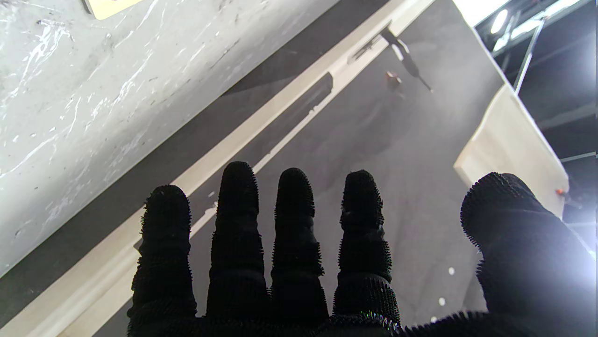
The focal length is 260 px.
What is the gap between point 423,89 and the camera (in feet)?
2.671

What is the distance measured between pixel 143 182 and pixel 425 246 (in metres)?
0.706

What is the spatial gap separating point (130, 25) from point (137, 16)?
0.011 metres

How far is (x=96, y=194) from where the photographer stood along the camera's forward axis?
0.415 metres

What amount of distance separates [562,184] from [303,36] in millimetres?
1217

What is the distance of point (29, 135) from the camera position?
213 millimetres

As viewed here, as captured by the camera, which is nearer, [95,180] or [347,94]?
[95,180]

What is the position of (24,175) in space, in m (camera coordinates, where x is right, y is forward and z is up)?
(-0.266, 0.246, -0.004)

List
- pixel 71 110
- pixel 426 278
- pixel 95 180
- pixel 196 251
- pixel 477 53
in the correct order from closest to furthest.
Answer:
1. pixel 71 110
2. pixel 95 180
3. pixel 196 251
4. pixel 426 278
5. pixel 477 53

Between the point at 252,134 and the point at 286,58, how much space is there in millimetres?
229

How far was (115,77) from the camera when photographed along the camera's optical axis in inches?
9.68

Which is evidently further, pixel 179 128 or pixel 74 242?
pixel 179 128

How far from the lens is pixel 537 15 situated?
2648 mm

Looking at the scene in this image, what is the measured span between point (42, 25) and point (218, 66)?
0.920 feet

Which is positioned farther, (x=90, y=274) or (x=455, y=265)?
(x=455, y=265)

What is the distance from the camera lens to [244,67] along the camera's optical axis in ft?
1.763

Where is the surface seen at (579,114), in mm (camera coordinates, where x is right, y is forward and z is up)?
(3148, 2760, 630)

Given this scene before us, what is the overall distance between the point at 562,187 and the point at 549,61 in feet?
9.849

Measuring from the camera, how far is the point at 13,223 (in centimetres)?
28.9

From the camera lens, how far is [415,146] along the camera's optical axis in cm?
75.9

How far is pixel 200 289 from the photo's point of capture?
1.543 ft

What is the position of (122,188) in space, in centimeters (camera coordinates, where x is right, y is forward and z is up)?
(-30.1, 44.4, -3.0)

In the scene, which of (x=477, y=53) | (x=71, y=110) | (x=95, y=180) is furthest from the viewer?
(x=477, y=53)
